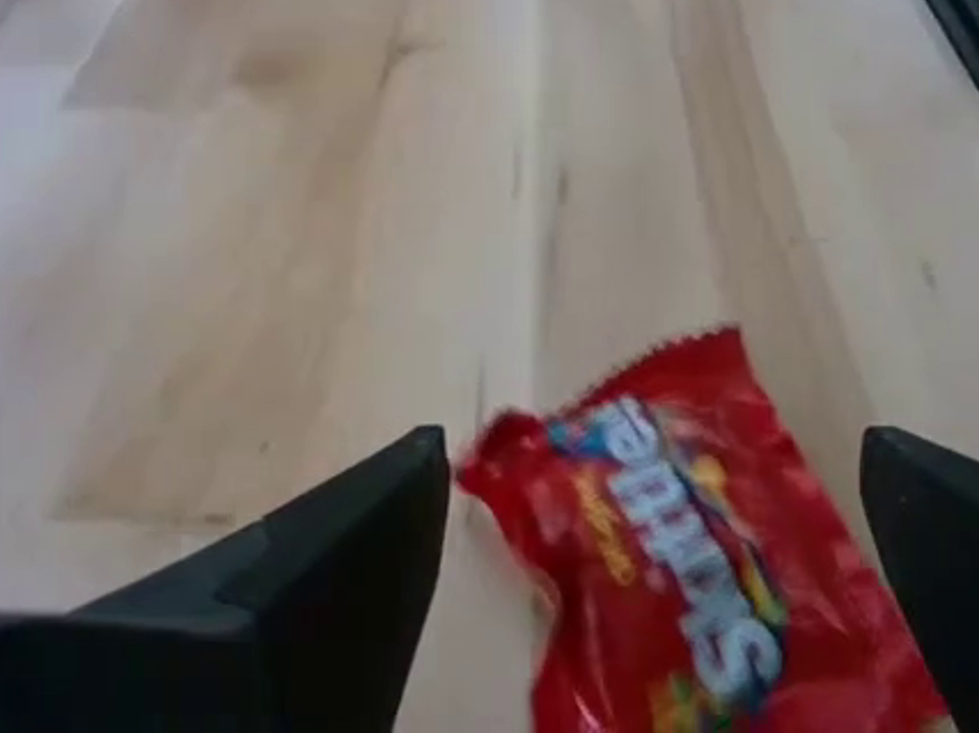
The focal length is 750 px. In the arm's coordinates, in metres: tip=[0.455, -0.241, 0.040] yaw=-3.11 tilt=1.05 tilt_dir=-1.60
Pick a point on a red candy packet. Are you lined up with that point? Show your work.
Red candy packet: at (730, 628)
Going straight down, the gripper lands at: (640, 518)
Error right in the picture ≈ 0.015 m
Error up in the picture ≈ -0.015 m
Picture right, in the arm's axes = (cos(yaw), sin(yaw)) = (cos(-3.11), sin(-3.11)) = (-1.000, -0.032)
Picture up, in the arm's axes = (-sin(yaw), cos(yaw)) = (0.032, -1.000)
Move = error right × picture right + error up × picture up = 0.015 × (-1.000, -0.032) + (-0.015) × (0.032, -1.000) = (-0.015, 0.015) m
Target = tip + move = (0.455, -0.241) + (-0.015, 0.015) = (0.440, -0.226) m
Distance to move = √((-0.015)² + 0.015²) = 0.021 m
Lined up (within 0.02 m)? 0.021 ≥ 0.02, so no
